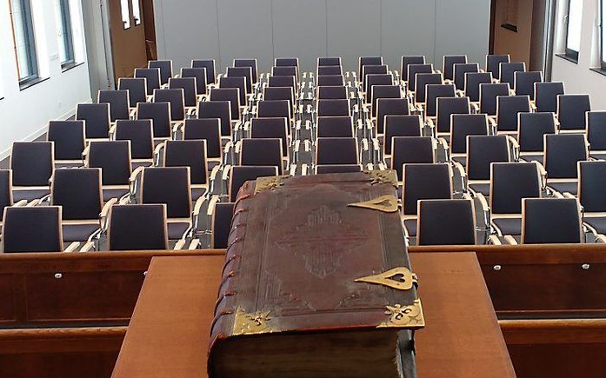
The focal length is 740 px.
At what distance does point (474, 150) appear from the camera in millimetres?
6927

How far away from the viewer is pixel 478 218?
7.27 metres

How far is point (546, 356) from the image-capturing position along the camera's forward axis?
263cm

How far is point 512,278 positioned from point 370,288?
8.85ft

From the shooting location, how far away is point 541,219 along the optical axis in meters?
5.01

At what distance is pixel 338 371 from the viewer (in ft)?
4.46

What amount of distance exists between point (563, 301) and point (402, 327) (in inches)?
117

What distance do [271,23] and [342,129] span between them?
7238 millimetres

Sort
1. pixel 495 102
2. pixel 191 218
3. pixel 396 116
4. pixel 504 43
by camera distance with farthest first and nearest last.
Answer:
pixel 504 43 > pixel 495 102 > pixel 396 116 > pixel 191 218

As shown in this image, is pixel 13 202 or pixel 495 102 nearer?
pixel 13 202

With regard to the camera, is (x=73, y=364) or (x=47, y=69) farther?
(x=47, y=69)

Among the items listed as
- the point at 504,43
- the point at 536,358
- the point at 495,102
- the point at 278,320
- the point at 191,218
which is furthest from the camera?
the point at 504,43

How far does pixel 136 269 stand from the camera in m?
3.90

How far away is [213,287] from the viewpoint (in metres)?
1.88

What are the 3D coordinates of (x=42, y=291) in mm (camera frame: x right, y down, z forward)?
(-1399, 550, 3953)

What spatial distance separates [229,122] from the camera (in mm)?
8768

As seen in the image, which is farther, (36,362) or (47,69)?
(47,69)

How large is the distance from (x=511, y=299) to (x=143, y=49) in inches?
631

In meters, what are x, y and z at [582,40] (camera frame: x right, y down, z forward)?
(4.62, -2.46, 12.21)

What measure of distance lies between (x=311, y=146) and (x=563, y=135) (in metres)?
2.95

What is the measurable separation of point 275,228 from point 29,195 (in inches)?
230

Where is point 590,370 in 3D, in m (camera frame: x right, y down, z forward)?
(1.02, 0.64, 2.66)

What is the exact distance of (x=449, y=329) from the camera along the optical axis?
1.69 meters
